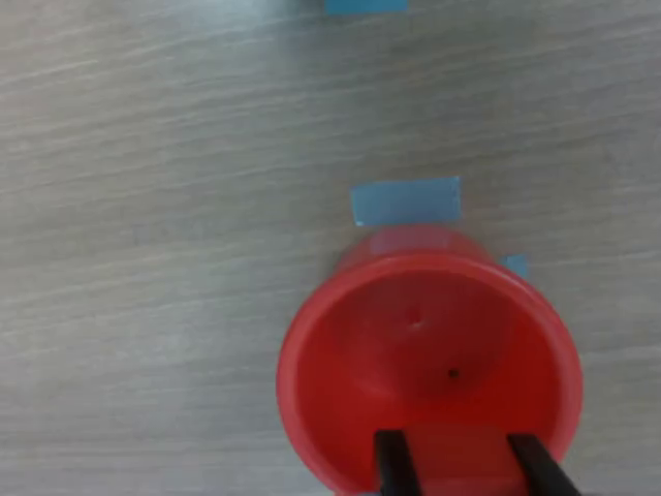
Operator: How far do you reckon the red cup located at (429,366) is from the surface at (289,287), in centimeters?
Robot: 6.9
Operator: I want to know how far the surface at (277,115) is from the surface at (59,47). Use centimeters.
Robot: 9.1
Operator: From where this photo was taken, how far away is the surface at (277,115), in centimeters?
Robot: 25.5
Operator: distance from camera to the red cup located at (429,366), in centimeters?
Robot: 27.0
Operator: What's the depth to the surface at (289,287), in centimeters?
Robot: 27.5
Operator: What distance separates the surface at (282,94) from the surface at (553,312), in centimeters?
Robot: 13.4
Operator: I'd like the distance from the camera to the surface at (553,312). Use centimeters.
Robot: 18.8
Operator: Give me the range from the camera to the surface at (207,243). Use centimeters.
Robot: 27.3
